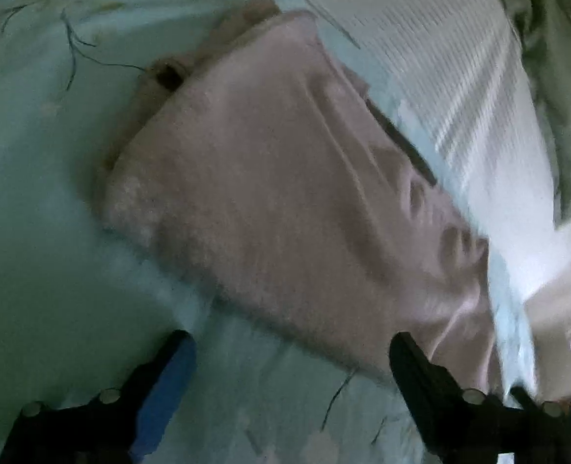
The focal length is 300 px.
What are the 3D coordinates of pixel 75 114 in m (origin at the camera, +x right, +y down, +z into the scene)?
(-0.096, -0.056, 0.107)

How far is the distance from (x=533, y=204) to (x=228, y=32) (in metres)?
0.742

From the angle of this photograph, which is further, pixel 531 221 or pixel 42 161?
pixel 531 221

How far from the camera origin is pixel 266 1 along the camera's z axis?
0.223 metres

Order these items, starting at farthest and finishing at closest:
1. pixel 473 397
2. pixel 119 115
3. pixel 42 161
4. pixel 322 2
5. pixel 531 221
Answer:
pixel 531 221 → pixel 322 2 → pixel 119 115 → pixel 42 161 → pixel 473 397

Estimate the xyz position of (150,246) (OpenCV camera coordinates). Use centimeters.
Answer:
(-5.4, 0.5, 11.4)

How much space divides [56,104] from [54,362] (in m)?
0.110

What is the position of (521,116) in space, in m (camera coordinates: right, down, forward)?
(0.450, -0.233, 0.422)

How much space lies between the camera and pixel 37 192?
0.085 m

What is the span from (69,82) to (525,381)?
892 millimetres

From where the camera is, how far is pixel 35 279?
2.92 inches

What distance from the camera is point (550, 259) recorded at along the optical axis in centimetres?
66.6

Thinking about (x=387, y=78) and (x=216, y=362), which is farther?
(x=387, y=78)

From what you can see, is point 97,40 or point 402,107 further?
point 402,107

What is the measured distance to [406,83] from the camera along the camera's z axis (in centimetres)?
44.4

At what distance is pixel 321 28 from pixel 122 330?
430 millimetres

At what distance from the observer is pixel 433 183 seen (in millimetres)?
382

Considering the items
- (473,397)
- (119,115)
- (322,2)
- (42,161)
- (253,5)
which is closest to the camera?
(473,397)

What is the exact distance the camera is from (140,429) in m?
0.056

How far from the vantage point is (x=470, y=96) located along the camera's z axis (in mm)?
426

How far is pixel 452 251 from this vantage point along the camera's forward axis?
0.358 meters

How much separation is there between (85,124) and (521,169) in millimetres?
722

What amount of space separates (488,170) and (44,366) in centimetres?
69.6
